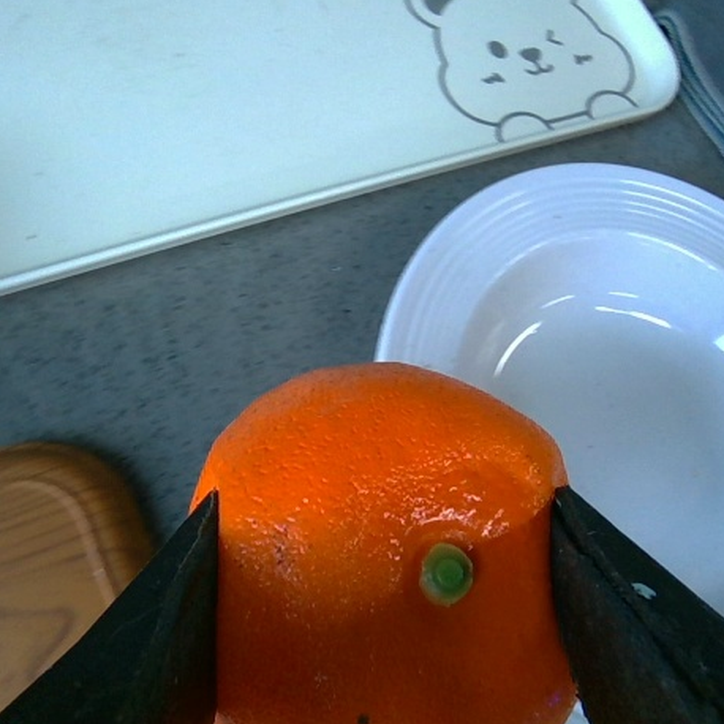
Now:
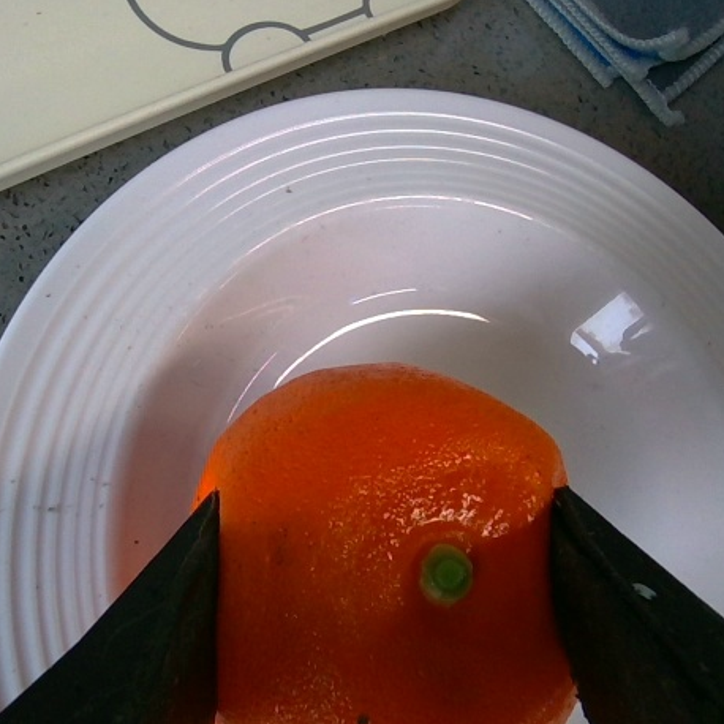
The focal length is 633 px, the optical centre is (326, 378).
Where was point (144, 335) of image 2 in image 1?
[472, 282]
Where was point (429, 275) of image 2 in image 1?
[626, 284]
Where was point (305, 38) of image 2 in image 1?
[549, 126]
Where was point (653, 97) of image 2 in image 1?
out of view
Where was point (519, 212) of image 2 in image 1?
[691, 253]
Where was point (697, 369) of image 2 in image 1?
out of view
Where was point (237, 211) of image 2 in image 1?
[527, 222]
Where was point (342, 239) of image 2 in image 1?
[580, 251]
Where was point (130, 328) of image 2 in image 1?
[466, 276]
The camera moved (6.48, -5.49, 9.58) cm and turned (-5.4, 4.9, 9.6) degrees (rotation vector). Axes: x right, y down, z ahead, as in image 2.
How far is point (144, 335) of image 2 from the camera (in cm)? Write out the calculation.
Same point in image 1: (472, 282)
Lens distortion: small
Without the rotation = (472, 282) rotated by (5.4, -4.9, -9.6) degrees = (396, 203)
Disparity in x = 396 - 144 = 252 px
Pixels from centre = 396 - 326 = 70 px
Depth = (focal length * move right - pixels from centre * move ahead) / disparity = (633 * 6.48 - 70 * 9.58) / 252 = (4101.84 - 670.6) / 252 = 3431.24 / 252 = 13.6 cm
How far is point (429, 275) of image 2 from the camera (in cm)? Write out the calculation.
Same point in image 1: (626, 284)
Lens distortion: small
Without the rotation = (626, 284) rotated by (5.4, -4.9, -9.6) degrees = (544, 183)
Disparity in x = 544 - 429 = 115 px
Pixels from centre = 544 - 326 = 218 px
Depth = (focal length * move right - pixels from centre * move ahead) / disparity = (633 * 6.48 - 218 * 9.58) / 115 = (4101.84 - 2088.44) / 115 = 2013.4 / 115 = 17.5 cm
